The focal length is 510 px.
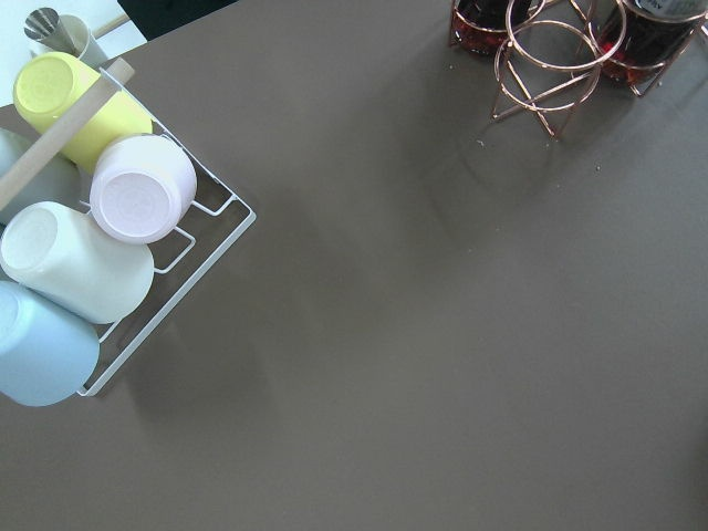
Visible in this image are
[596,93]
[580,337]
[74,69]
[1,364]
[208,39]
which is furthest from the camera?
[208,39]

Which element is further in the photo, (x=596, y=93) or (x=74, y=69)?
(x=596, y=93)

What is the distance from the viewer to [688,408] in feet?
1.349

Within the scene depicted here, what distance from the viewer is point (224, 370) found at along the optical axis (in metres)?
0.461

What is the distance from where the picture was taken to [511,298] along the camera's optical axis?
446 millimetres

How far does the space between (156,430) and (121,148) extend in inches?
9.81

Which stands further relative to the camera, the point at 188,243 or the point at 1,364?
the point at 188,243

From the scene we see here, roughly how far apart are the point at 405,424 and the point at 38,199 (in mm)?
334

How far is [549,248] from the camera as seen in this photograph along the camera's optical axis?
45.2 cm

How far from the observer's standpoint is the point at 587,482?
1.338 ft

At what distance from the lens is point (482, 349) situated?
1.442 feet

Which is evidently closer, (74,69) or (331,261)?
(74,69)

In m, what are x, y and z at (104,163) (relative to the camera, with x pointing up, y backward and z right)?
(0.071, -0.348, -0.169)

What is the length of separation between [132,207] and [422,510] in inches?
12.62

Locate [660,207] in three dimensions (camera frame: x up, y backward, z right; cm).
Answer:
(5.3, -44.9, 26.8)

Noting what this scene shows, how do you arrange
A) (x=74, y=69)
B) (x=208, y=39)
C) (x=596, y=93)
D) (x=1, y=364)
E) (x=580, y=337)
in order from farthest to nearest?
(x=208, y=39) → (x=596, y=93) → (x=580, y=337) → (x=74, y=69) → (x=1, y=364)

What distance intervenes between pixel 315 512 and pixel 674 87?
0.494 metres

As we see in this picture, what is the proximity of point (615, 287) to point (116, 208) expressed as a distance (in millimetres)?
396

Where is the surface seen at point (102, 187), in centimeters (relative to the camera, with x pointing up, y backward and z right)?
(5.3, -33.6, -16.5)

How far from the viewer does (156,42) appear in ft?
1.787

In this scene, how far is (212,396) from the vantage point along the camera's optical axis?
0.457 meters

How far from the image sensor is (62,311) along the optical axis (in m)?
0.373

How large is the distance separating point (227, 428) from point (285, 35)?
0.389 m
